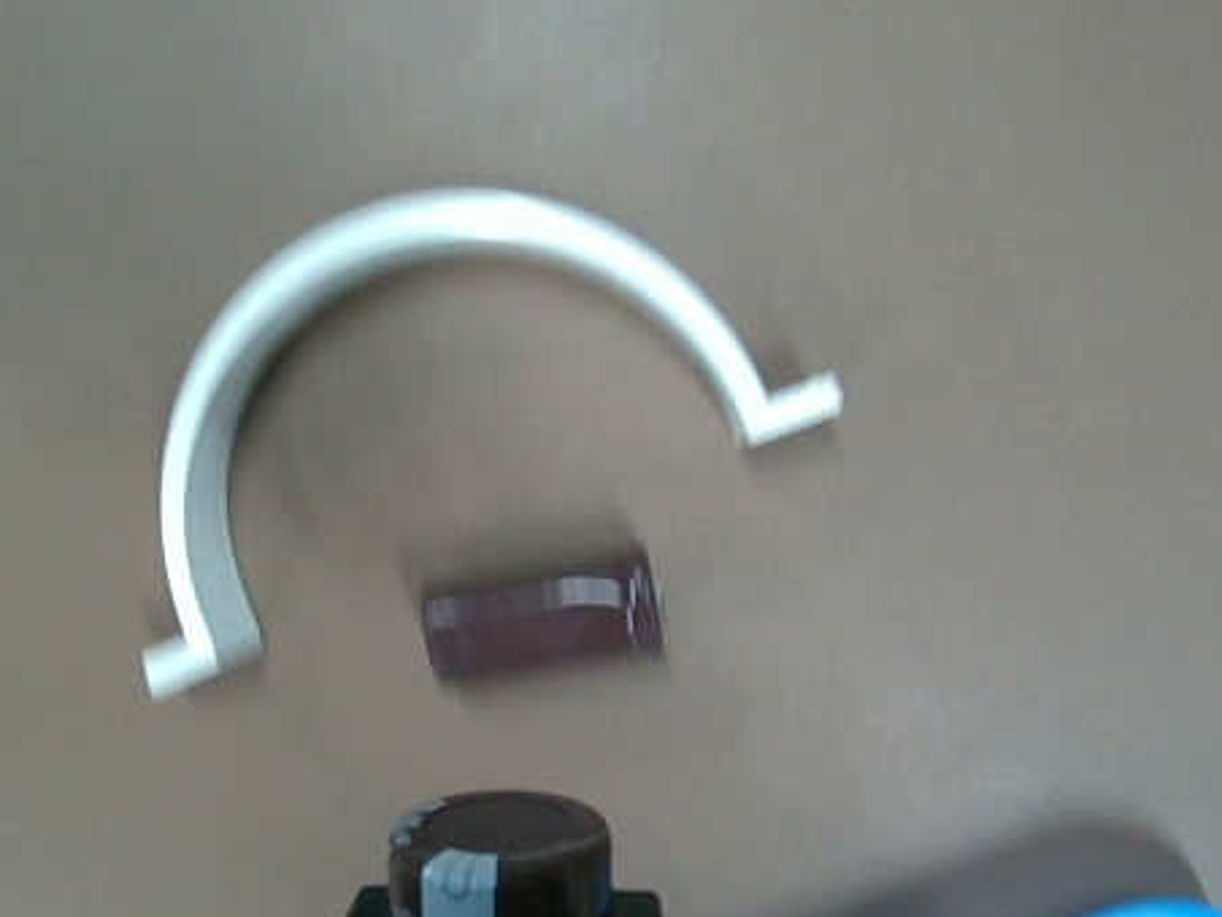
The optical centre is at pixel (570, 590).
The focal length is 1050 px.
Taking the camera as the origin, where is the white curved bracket? Express it as x, y, z in inches along x right, y down, z forward.
[-1.9, -3.5, 10.4]
